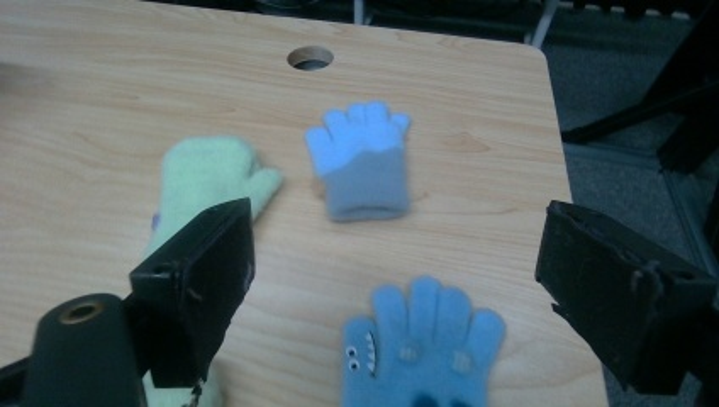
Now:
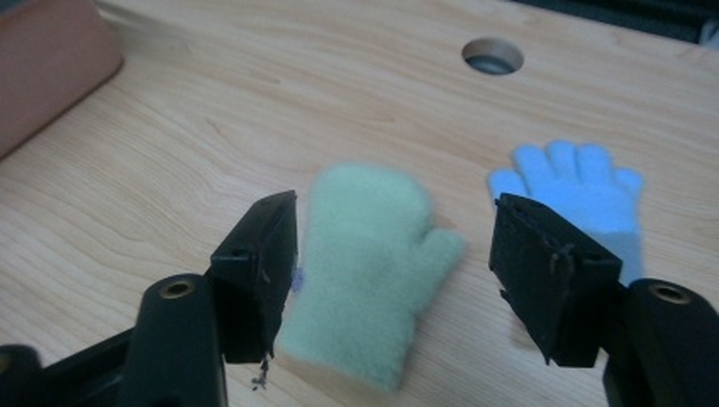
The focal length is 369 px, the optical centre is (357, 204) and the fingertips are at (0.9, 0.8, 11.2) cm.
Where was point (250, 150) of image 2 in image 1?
[115, 148]
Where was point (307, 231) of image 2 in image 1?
[161, 187]
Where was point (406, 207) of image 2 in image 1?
[234, 156]
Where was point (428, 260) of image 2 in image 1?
[254, 188]
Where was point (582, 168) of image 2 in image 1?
[368, 117]
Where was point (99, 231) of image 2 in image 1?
out of view
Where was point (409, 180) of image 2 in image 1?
[237, 139]
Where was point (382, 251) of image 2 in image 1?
[218, 187]
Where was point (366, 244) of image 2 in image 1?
[206, 185]
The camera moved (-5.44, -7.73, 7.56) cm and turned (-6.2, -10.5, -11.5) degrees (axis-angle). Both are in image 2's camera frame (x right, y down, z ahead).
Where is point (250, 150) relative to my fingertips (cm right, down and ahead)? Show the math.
Same point in image 1: (115, 148)
Lens distortion: small
Without the rotation = (115, 148) rotated by (6.2, 10.5, 11.5) degrees = (215, 76)
Disparity in y = 76 - 150 = -74 px
Pixels from centre = 76 - 204 = -128 px
Depth = (focal length · move down - pixels from centre · move ahead) / disparity = (369 · (-7.73) - (-128) · 7.56) / (-74) = (-2852.37 - (-967.68)) / (-74) = -1884.69 / (-74) = 25.5 cm
Right of the camera = (x - centre x) · depth / focal length = (250 - 357) · 25.5 / 369 = -7.4 cm
Down from the camera = (y - centre y) · depth / focal length = (150 - 204) · 25.5 / 369 = -3.7 cm
From the fingertips = (right, down, depth) - fingertips = (-7.4, -3.7, 25.5) - (0.9, 0.8, 11.2) = (-8.3, -4.5, 14.3) cm
Would the fingertips close on that exact spot? no
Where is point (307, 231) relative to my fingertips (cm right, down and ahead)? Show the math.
Same point in image 1: (161, 187)
Lens distortion: small
Without the rotation = (161, 187) rotated by (6.2, 10.5, 11.5) degrees = (249, 119)
Disparity in y = 119 - 231 = -112 px
Pixels from centre = 119 - 204 = -85 px
Depth = (focal length · move down - pixels from centre · move ahead) / disparity = (369 · (-7.73) - (-85) · 7.56) / (-112) = (-2852.37 - (-642.6)) / (-112) = -2209.77 / (-112) = 19.7 cm
Right of the camera = (x - centre x) · depth / focal length = (307 - 357) · 19.7 / 369 = -2.7 cm
Down from the camera = (y - centre y) · depth / focal length = (231 - 204) · 19.7 / 369 = 1.4 cm
From the fingertips = (right, down, depth) - fingertips = (-2.7, 1.4, 19.7) - (0.9, 0.8, 11.2) = (-3.6, 0.6, 8.5) cm
Would the fingertips close on that exact spot? no
